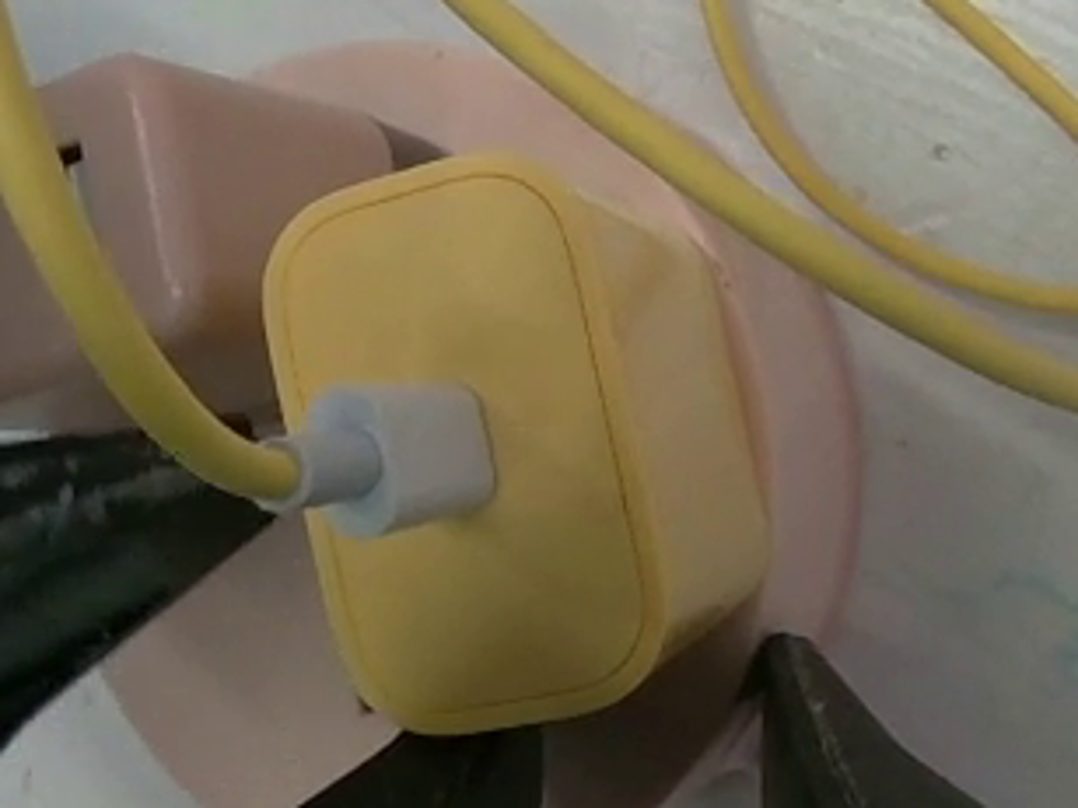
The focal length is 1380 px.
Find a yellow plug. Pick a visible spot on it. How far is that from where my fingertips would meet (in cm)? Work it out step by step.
Where the fingertips would meet: at (652, 670), depth ≈ 14.9 cm
Yellow plug: at (516, 613), depth ≈ 10.2 cm
Ahead = object depth - fingertip depth = 10.2 - 14.9 = -4.7 cm
Right of the fingertips ≈ -1.0 cm
Down from the fingertips ≈ -1.0 cm
Straight-line distance = √(ahead² + right² + down²) = √((-4.7)² + (-1.0)² + (-1.0)²) = 4.9 cm
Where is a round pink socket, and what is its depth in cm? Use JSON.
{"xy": [229, 683], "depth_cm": 16.6}
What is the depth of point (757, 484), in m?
0.138
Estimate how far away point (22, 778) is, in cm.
22.6
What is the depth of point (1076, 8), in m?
0.150
